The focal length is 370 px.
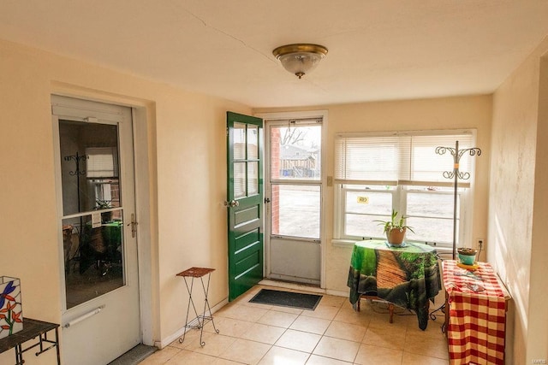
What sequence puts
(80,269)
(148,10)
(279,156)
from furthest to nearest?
1. (279,156)
2. (80,269)
3. (148,10)

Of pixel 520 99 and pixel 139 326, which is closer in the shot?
pixel 520 99

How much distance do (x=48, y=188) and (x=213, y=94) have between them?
1.91 meters

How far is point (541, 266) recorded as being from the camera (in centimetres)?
209

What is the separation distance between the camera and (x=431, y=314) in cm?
385

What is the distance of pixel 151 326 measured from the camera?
3.21 meters

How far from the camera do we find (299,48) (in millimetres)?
2033

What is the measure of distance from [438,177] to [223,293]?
2.70 metres

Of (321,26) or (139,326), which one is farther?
(139,326)

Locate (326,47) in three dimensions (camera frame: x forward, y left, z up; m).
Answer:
(2.09, -0.30, 0.77)

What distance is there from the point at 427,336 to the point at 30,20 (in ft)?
12.5

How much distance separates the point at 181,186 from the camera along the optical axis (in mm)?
3410

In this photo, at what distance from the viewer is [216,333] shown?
348cm

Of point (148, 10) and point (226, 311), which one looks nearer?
point (148, 10)

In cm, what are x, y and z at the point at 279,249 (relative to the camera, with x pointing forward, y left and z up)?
(490, -7, -90)

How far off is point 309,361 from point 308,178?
227 centimetres

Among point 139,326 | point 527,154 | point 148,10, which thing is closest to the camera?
point 148,10

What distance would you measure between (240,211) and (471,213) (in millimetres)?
2491

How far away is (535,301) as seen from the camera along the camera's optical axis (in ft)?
6.95

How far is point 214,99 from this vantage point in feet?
12.7

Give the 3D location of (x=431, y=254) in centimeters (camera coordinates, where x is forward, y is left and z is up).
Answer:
(359, -154, -71)

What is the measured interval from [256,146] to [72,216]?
94.0 inches

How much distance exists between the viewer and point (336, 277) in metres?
4.48
